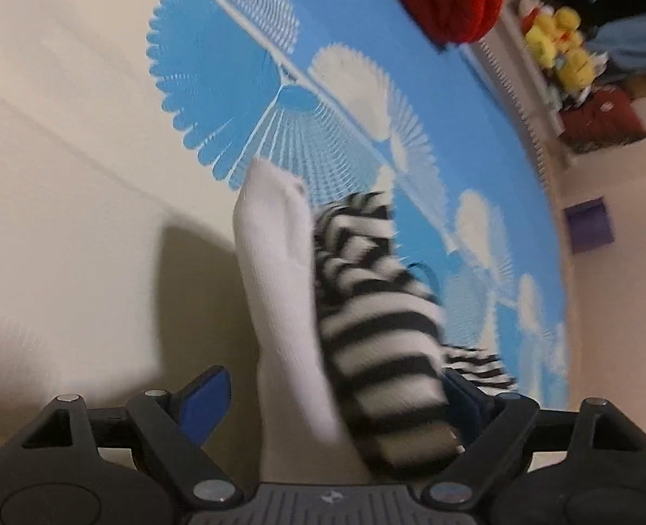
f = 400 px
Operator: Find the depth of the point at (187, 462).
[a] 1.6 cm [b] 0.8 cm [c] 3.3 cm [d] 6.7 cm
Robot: [d]
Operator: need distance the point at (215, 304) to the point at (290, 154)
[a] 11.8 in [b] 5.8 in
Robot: [b]
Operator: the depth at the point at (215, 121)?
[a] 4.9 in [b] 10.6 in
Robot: [b]
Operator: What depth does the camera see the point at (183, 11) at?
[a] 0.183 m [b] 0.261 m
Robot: [b]
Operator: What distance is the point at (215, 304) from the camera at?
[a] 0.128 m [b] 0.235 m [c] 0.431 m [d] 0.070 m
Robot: [b]
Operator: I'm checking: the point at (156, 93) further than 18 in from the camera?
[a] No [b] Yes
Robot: [a]
